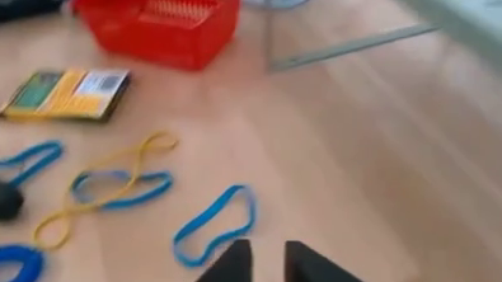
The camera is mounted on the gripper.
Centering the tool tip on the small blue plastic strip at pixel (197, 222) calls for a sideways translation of 1.4 in left.
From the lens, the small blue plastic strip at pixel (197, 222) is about 11.2 in away.
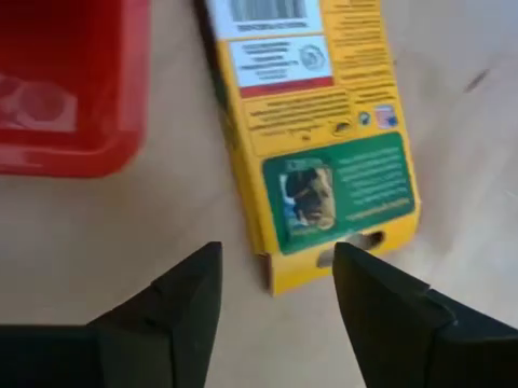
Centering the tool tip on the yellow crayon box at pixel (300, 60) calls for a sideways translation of 0.4 in right.
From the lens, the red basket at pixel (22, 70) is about 4.0 in away.
